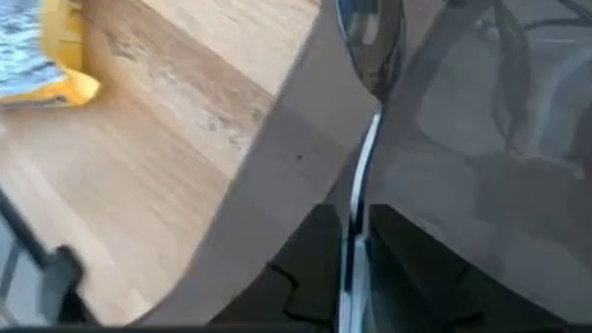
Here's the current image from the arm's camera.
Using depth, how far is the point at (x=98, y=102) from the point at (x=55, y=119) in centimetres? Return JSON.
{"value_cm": 4.8}
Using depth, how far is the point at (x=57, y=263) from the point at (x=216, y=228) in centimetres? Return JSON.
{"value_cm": 14.6}
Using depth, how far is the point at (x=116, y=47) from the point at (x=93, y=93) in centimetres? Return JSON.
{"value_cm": 2.9}
